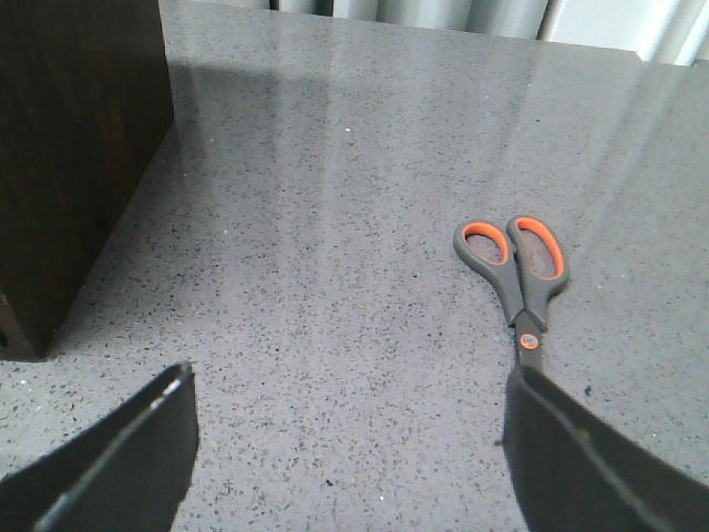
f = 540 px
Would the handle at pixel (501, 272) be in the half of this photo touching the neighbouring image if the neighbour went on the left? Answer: No
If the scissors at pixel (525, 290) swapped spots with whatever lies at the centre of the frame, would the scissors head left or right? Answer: Left
